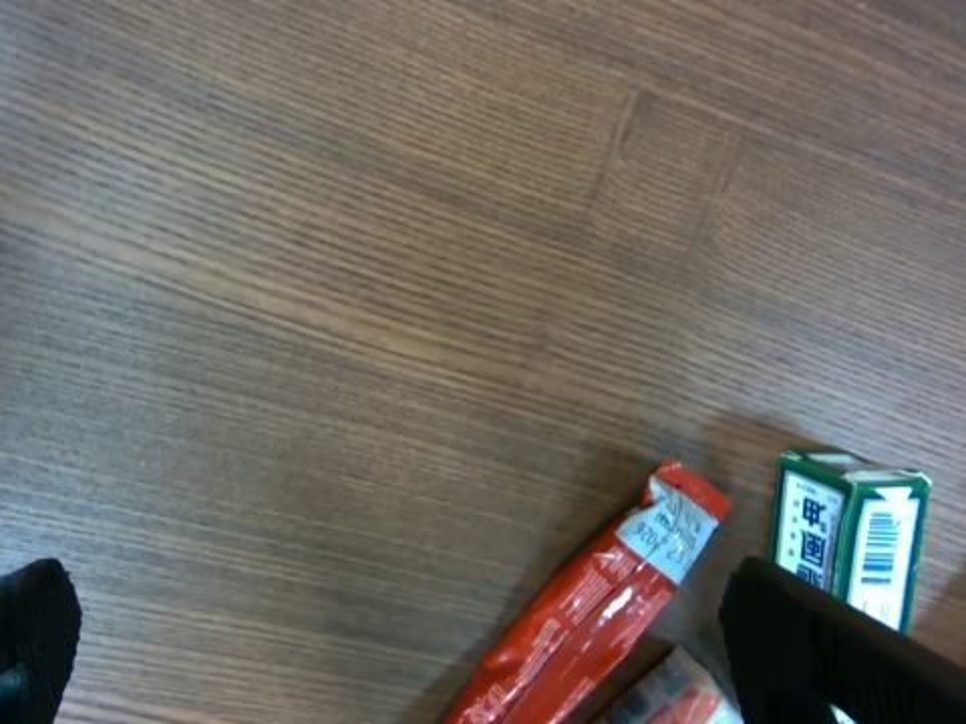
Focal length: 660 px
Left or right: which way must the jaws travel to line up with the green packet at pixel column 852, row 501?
right
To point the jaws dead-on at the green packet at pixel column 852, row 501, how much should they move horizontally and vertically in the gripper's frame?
right: 0.128 meters, down: 0.045 meters
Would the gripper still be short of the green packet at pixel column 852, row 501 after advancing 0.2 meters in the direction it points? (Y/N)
N
